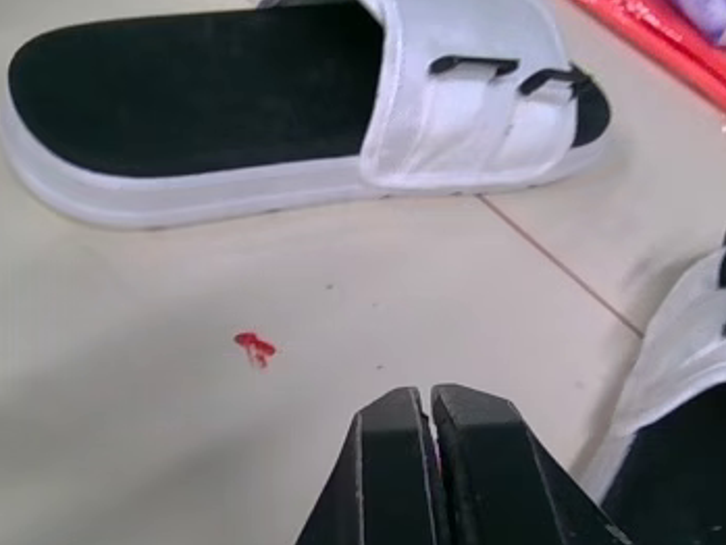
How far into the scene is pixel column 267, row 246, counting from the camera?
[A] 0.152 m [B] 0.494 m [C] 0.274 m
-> C
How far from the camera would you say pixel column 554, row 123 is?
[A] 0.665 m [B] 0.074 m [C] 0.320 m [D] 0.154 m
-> C
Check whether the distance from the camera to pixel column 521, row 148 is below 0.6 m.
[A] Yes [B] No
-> A
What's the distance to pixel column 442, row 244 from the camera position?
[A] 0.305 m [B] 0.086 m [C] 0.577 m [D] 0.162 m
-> A
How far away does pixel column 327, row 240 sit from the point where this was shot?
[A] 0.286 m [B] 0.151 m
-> A
